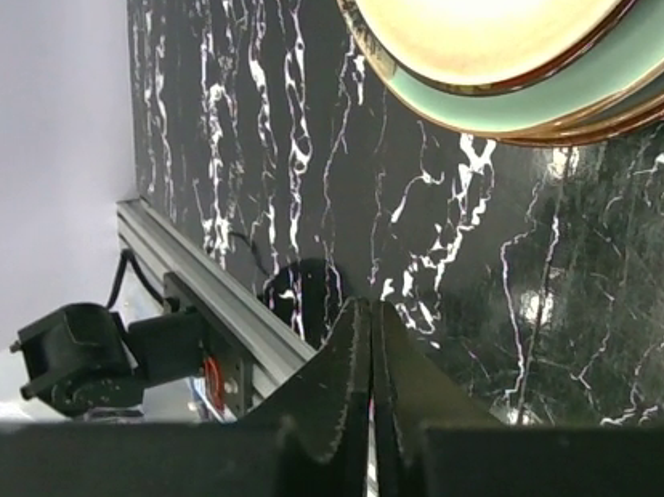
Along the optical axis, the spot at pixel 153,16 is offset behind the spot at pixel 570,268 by 37cm.
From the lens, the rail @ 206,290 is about 60cm away.
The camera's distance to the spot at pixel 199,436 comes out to 4cm.
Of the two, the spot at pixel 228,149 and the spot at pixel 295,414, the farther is the spot at pixel 228,149.
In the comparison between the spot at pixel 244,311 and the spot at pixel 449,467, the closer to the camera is the spot at pixel 449,467.
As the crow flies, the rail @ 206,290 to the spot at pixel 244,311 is 8cm.
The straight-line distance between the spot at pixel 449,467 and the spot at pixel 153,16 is 65cm.
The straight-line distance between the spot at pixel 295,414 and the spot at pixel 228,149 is 45cm.
